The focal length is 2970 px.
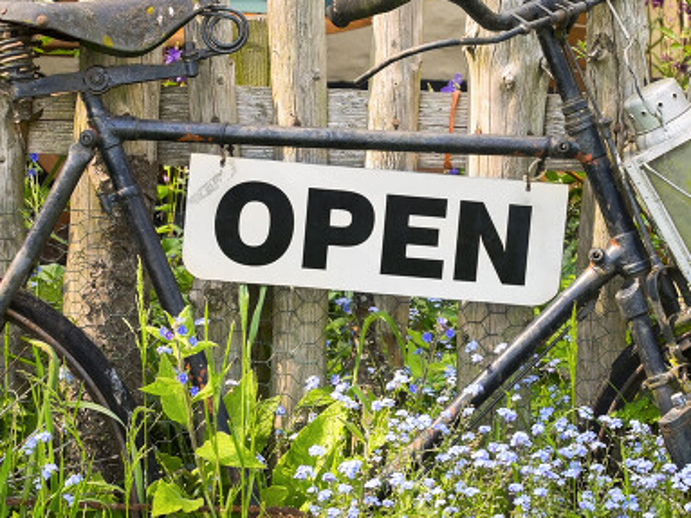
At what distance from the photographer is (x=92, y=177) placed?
6240mm

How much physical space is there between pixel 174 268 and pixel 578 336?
0.94 meters

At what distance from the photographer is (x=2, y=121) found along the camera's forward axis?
628cm

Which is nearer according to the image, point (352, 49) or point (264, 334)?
point (264, 334)

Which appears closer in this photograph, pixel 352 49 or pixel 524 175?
pixel 524 175

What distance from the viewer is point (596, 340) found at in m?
6.51

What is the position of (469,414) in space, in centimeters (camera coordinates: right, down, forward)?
(25, 31, 594)

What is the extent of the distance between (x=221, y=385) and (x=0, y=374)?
37.4 inches

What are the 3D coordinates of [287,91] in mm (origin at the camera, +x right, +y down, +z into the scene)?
(-122, -354, 6281)

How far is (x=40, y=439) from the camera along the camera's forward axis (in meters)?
5.51

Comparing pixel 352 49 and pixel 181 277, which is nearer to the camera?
pixel 181 277

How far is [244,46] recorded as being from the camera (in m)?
6.44

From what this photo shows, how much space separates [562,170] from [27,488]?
1.39 metres

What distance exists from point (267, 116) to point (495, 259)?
617 mm

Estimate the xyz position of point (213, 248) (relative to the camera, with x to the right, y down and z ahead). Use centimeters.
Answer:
(-27, -2, 613)

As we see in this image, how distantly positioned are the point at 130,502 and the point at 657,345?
1.06m

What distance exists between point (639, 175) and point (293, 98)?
808 millimetres

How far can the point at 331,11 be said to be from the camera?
18.8 ft

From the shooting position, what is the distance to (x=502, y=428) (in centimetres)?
640

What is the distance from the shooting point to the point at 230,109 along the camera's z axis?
6.32 metres

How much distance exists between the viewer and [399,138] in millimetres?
5923
